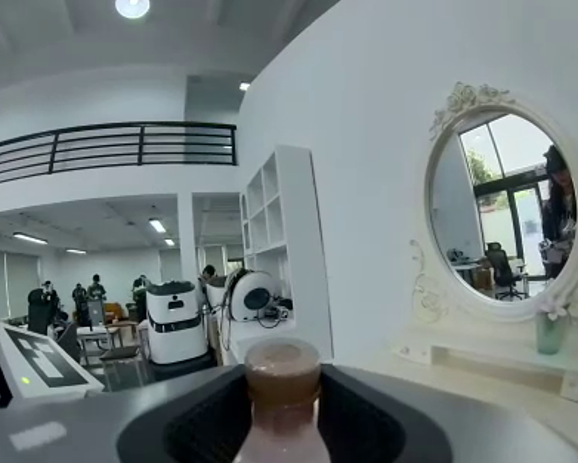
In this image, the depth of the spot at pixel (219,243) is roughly 5.30m.
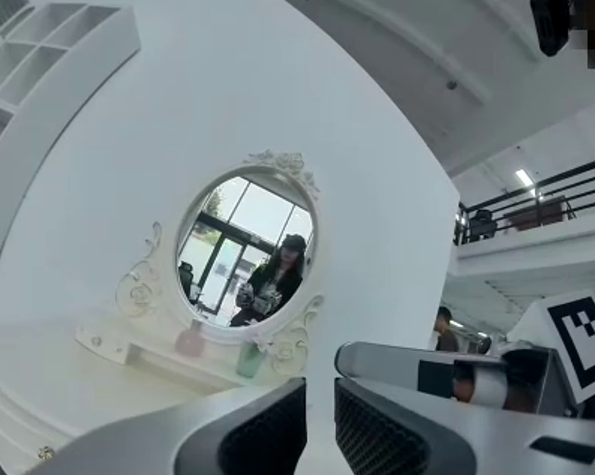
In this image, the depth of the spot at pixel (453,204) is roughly 1.07m.
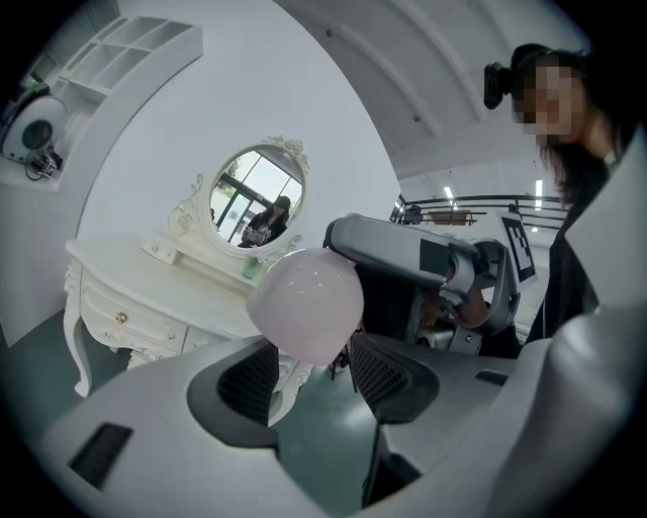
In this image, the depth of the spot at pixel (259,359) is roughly 0.07m.
